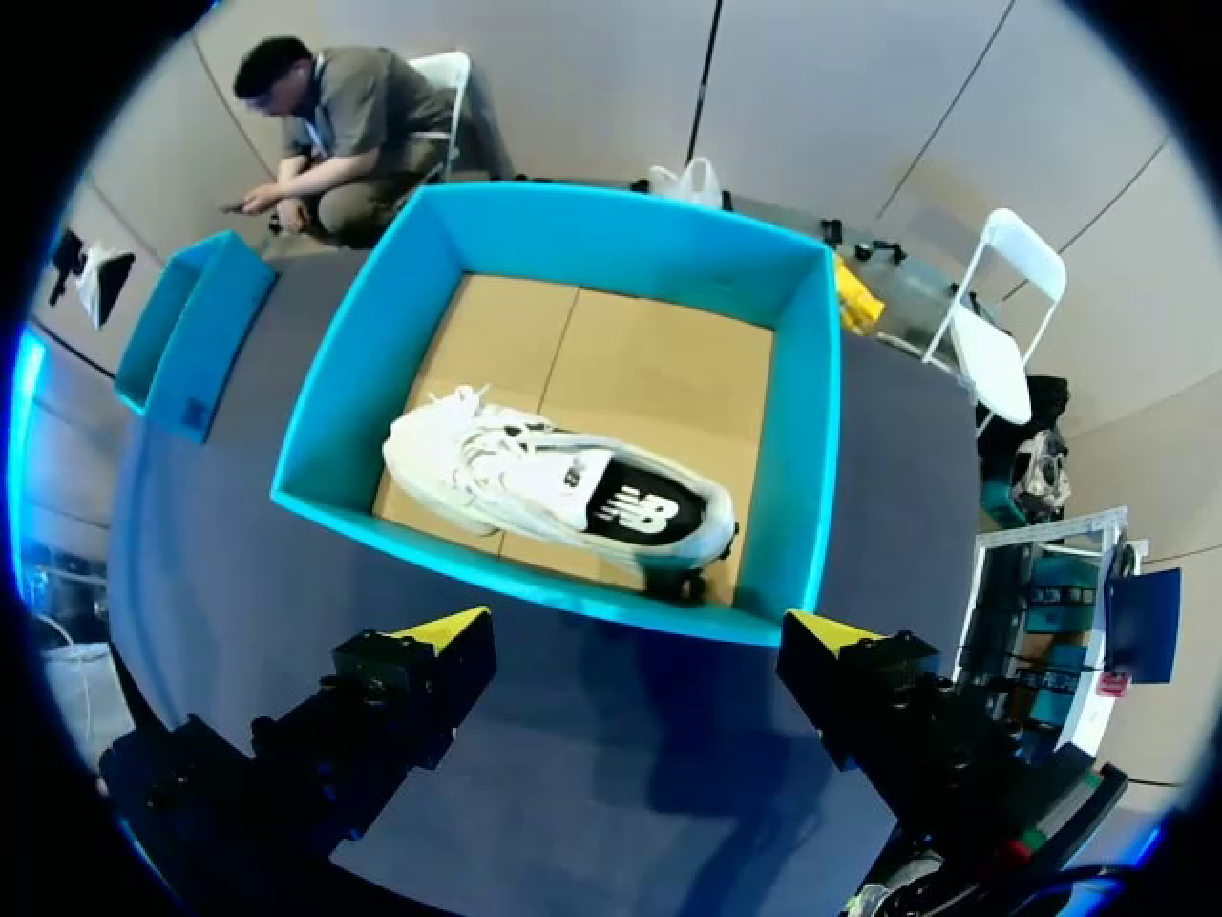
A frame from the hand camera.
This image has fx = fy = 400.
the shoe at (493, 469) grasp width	72 millimeters
